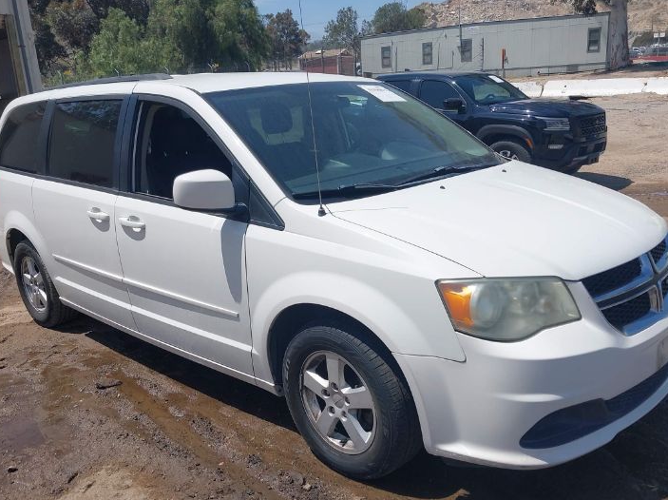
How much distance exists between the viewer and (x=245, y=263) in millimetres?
3406

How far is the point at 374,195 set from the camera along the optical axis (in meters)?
3.43

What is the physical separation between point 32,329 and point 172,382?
6.27ft

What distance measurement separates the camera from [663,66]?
35.2 metres

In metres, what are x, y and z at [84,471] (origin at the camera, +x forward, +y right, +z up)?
(3.56, -1.33, -1.17)

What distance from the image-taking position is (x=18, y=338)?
5.54m

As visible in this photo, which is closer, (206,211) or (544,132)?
(206,211)

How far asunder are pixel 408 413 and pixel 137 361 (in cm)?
267

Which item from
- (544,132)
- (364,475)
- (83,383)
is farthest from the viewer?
(544,132)

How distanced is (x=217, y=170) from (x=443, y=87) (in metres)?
7.60

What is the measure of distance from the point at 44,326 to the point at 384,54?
146 ft

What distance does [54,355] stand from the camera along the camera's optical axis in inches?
204

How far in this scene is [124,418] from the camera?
13.4ft

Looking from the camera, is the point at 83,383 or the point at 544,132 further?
the point at 544,132

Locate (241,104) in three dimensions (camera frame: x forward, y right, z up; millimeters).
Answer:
(3838, -525, 831)

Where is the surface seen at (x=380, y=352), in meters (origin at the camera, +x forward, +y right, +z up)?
(2.96, 0.20, -0.45)

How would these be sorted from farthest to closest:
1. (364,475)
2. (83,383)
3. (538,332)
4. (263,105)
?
(83,383)
(263,105)
(364,475)
(538,332)

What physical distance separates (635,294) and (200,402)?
8.60 feet

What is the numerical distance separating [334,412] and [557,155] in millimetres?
7501

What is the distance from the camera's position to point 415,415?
116 inches

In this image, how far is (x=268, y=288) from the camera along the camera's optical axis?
10.9 feet

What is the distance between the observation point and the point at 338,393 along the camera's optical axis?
318cm

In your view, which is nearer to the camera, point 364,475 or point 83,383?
point 364,475
